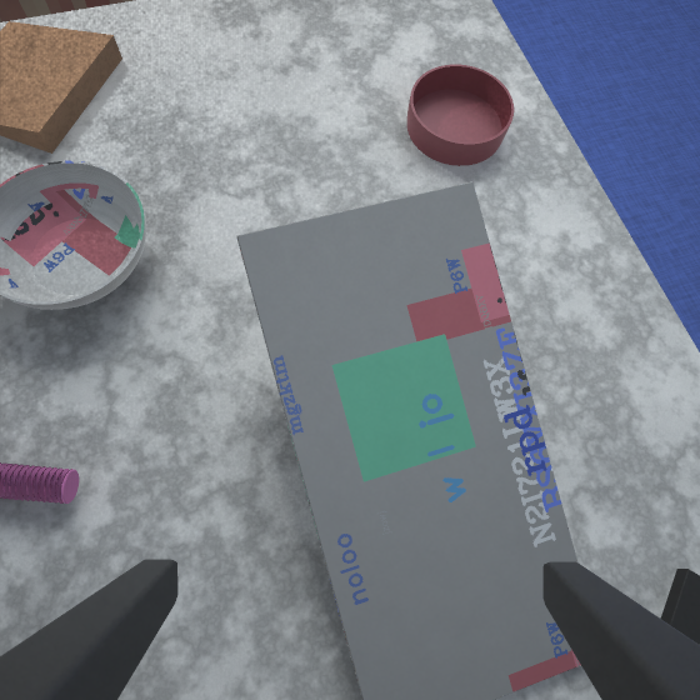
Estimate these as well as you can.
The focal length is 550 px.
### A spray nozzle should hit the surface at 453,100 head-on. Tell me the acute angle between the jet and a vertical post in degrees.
0

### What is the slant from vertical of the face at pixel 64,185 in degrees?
32

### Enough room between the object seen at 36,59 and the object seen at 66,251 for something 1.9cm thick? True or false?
True.

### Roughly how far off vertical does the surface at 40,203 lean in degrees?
41

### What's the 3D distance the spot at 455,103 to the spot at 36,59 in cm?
27.0

